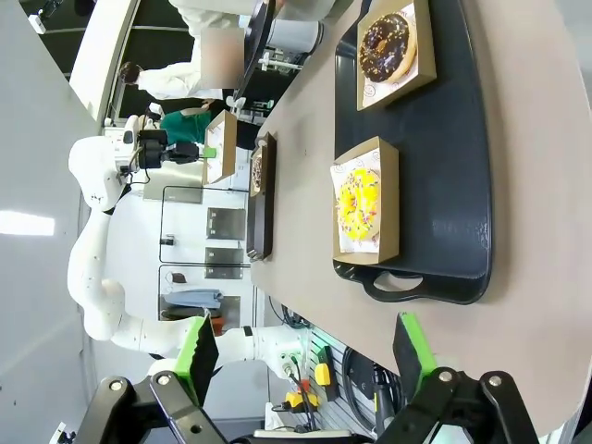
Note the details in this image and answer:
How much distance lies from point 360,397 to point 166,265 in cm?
397.7

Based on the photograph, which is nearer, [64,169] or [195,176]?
[64,169]

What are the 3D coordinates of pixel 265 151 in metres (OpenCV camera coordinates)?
(-0.104, -0.229, 0.962)

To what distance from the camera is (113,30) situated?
11.443 feet

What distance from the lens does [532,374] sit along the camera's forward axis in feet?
0.645

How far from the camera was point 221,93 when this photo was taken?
2.387 m

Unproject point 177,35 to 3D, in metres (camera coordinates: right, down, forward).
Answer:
(-1.813, -2.848, 4.133)

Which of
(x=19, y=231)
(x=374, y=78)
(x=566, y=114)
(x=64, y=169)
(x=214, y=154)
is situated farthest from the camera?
(x=64, y=169)

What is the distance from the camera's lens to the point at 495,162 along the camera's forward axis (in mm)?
249

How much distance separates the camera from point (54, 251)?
284.2cm

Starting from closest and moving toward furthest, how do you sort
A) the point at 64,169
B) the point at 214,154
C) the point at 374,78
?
1. the point at 374,78
2. the point at 214,154
3. the point at 64,169

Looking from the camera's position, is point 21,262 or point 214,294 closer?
point 21,262

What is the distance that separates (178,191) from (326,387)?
12.925 feet

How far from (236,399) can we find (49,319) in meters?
2.667

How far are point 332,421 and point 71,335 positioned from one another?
377.2 cm

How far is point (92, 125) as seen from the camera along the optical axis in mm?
3669

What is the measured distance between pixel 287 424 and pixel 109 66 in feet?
15.033

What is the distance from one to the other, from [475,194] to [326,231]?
1.097ft

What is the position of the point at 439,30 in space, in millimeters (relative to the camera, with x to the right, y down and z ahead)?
(152, -217, 299)

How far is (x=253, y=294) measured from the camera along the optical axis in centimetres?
445.3

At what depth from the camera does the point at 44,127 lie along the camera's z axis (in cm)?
235.7

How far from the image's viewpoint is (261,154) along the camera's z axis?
38.24 inches

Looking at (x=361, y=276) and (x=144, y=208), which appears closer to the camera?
(x=361, y=276)
